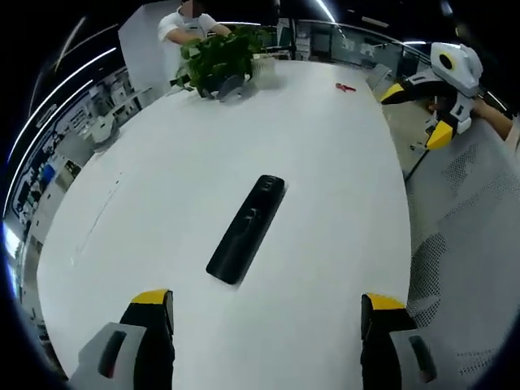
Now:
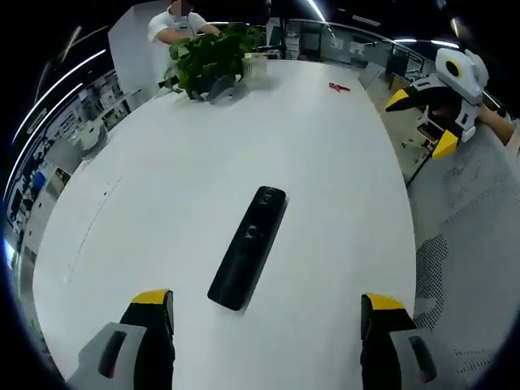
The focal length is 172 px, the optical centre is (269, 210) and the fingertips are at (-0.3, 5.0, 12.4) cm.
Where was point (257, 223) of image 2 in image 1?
[256, 206]
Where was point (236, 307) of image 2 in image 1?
[231, 281]
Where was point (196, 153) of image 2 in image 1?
[204, 147]
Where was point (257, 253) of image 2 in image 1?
[254, 233]
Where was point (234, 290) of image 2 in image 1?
[231, 265]
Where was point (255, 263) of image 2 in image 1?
[252, 242]
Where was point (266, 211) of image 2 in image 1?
[266, 197]
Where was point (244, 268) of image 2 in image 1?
[242, 245]
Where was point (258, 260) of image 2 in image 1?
[255, 239]
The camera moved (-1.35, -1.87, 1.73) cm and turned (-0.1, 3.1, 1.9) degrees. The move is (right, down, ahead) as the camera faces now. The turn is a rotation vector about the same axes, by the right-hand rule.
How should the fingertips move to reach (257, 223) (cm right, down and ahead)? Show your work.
Match in image 1: (256, 206)
Lens distortion: small
Without the rotation = (256, 206) rotated by (0.1, -3.1, -1.9) degrees = (246, 206)
Parallax in y = 206 − 223 = -17 px
Pixels from centre = 206 − 210 = -4 px
Depth = (focal length × move down − pixels from centre × move ahead) ÷ parallax = (172 × (-1.87) − (-4) × 1.73) ÷ (-17) = (-321.64 − (-6.92)) ÷ (-17) = -314.72 ÷ (-17) = 18.5 cm
Right of the camera = (x − centre x) × depth ÷ focal length = (257 − 269) × 18.5 ÷ 172 = -1.3 cm
Down from the camera = (y − centre y) × depth ÷ focal length = (223 − 210) × 18.5 ÷ 172 = 1.4 cm
Offset = (right, down, depth) − fingertips = (-1.3, 1.4, 18.5) − (-0.3, 5.0, 12.4) = (-1.0, -3.6, 6.1) cm
Between the fingers? no
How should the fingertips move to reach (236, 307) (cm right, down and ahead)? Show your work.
Match in image 1: (231, 281)
Lens distortion: too large to triangulate
Estimated depth ≈ 14.4 cm
Right of the camera ≈ -3.2 cm
Down from the camera ≈ 9.4 cm
Offset = (right, down, depth) − fingertips = (-3.2, 9.4, 14.4) − (-0.3, 5.0, 12.4) = (-2.9, 4.4, 2.0) cm
Between the fingers? no
